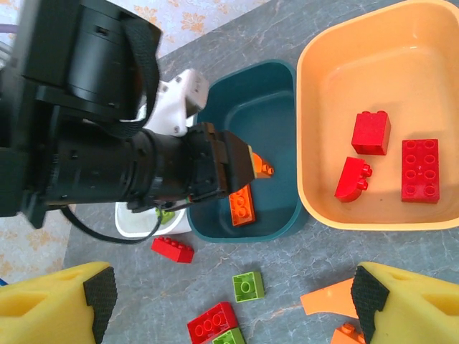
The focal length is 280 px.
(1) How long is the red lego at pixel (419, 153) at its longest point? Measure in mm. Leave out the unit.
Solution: 65
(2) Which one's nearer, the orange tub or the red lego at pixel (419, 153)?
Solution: red lego
